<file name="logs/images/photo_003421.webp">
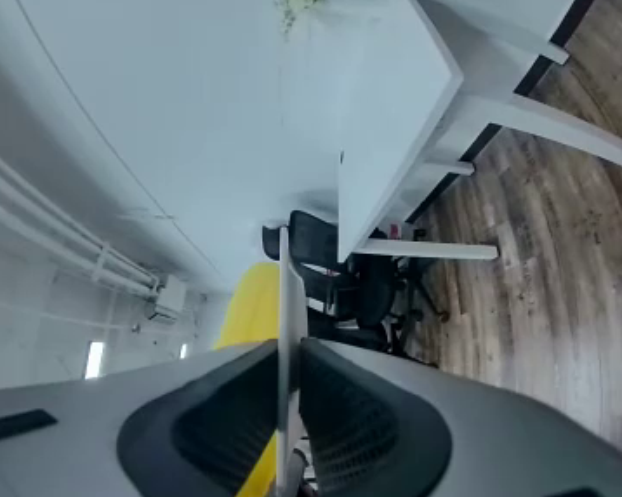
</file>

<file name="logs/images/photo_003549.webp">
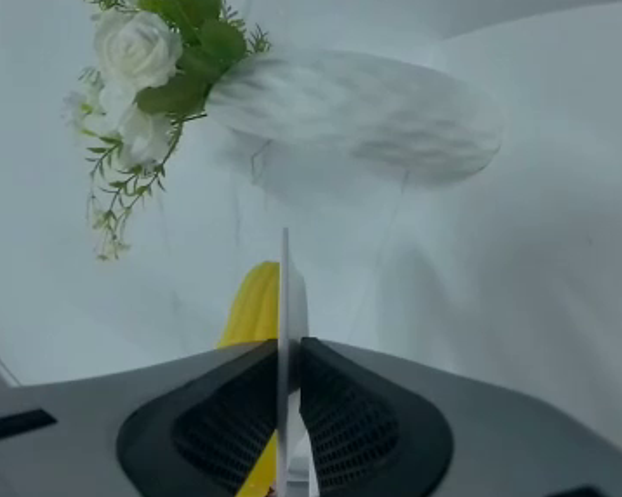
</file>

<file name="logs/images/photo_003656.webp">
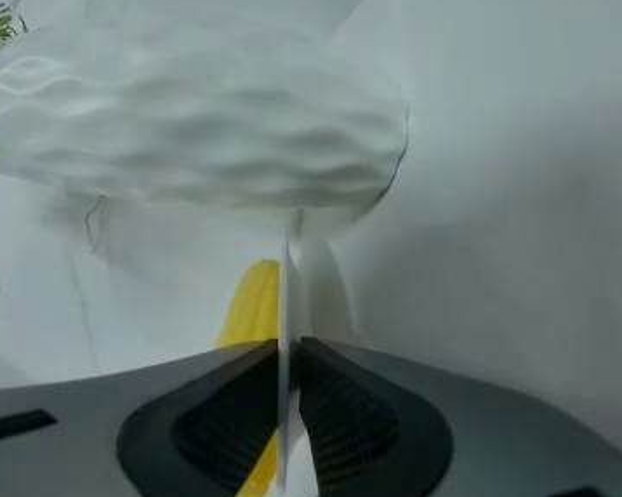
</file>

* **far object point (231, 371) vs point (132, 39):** point (231, 371)
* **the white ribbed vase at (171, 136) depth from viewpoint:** 6.5 cm
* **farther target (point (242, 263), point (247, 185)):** point (242, 263)
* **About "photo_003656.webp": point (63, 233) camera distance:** 18.6 cm
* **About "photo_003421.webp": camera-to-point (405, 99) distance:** 47.4 cm
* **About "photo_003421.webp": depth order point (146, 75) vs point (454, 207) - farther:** point (454, 207)
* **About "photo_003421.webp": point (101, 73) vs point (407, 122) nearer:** point (407, 122)
